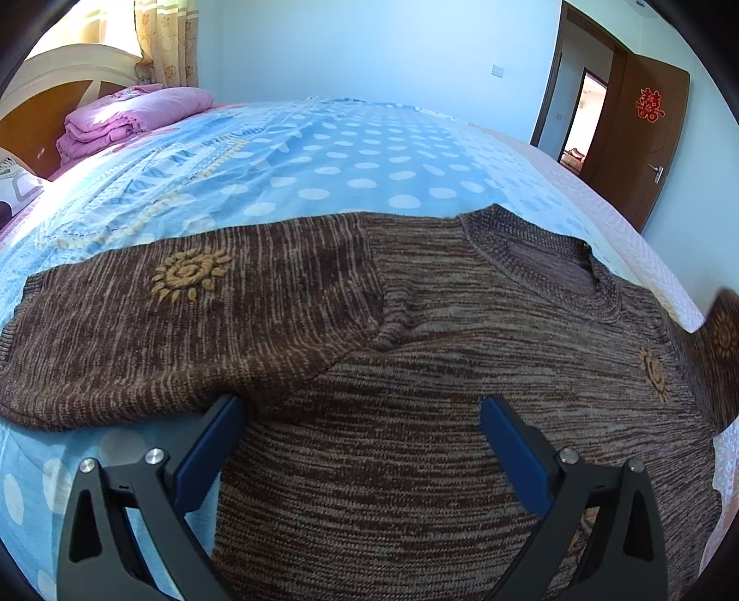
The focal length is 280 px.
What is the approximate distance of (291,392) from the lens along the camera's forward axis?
4.20 inches

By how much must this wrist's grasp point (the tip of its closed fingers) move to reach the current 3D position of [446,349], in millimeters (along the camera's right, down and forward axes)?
(42, -18, 3)

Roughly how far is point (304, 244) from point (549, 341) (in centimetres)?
17.1

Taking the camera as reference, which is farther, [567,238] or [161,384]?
[567,238]

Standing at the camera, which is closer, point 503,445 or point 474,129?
point 503,445

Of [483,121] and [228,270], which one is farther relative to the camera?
[483,121]

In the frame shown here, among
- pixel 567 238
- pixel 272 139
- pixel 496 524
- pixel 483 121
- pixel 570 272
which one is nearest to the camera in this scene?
pixel 496 524

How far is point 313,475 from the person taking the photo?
0.09 m

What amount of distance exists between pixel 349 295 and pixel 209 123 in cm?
66.0

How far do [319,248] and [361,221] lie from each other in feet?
0.14

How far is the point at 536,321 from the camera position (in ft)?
0.51

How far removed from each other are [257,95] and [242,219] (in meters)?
2.14

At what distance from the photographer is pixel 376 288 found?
0.528 feet

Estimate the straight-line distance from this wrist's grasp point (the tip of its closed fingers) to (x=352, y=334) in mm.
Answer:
27

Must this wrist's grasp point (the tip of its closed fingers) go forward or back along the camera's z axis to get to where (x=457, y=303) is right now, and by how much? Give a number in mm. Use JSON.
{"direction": "forward", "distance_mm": 29}

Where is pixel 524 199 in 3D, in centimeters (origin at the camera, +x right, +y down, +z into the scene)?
(22.4, -16.0, 31.6)

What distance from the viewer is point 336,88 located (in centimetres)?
151.1

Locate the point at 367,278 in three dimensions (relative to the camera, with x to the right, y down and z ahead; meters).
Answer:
(0.004, -0.022, 0.166)

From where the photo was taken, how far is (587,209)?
40.3 centimetres

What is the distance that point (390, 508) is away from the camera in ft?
0.27

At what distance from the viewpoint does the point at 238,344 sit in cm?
12.8

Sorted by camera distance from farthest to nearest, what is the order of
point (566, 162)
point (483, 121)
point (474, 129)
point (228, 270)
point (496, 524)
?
point (566, 162)
point (483, 121)
point (474, 129)
point (228, 270)
point (496, 524)

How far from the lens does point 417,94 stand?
1521 mm

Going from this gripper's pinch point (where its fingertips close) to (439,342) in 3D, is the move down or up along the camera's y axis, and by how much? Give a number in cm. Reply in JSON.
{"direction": "up", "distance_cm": 2.1}

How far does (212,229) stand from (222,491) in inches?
7.49

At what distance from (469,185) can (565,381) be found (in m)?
0.27

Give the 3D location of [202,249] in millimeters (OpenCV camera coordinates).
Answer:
(-111, -47, 173)
